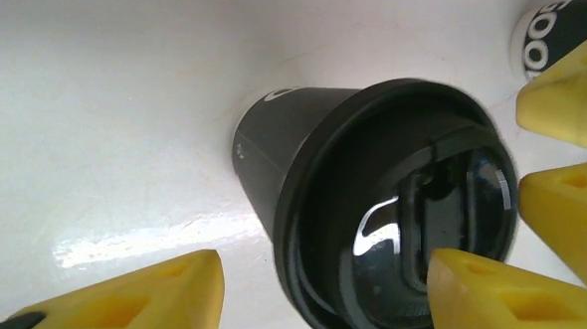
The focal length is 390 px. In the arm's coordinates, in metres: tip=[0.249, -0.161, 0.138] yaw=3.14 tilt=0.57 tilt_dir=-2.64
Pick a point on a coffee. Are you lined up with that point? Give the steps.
Coffee: pixel (383, 204)
Where the gripper would land: (302, 247)
Offset right in the picture ~ 0.017 m
Offset up in the picture ~ 0.012 m
Picture right, in the arm's axes = (cos(yaw), sin(yaw)) = (cos(3.14), sin(3.14)) = (-1.000, 0.002)
Picture up, in the arm's axes = (-sin(yaw), cos(yaw)) = (-0.002, -1.000)
Move = offset right * picture right + offset up * picture up = 0.017 * (-1.000, 0.002) + 0.012 * (-0.002, -1.000) = (-0.017, -0.012) m
New position = tip + move = (0.249, -0.161) + (-0.017, -0.012) = (0.232, -0.173) m
Distance to move = sqrt((-0.017)**2 + (-0.012)**2) = 0.021 m
Lined up (within 0.02 m)? 0.021 >= 0.02, so no
